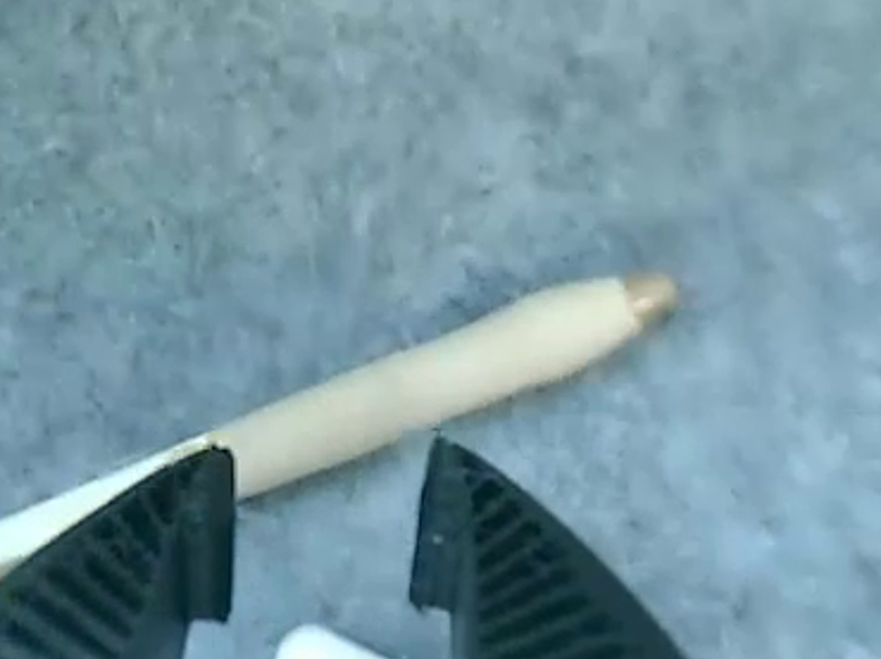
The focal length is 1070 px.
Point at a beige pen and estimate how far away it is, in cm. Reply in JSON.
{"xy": [313, 424], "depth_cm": 14.9}
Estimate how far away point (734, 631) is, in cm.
13.7
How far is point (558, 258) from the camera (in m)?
0.143
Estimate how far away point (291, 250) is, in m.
0.158
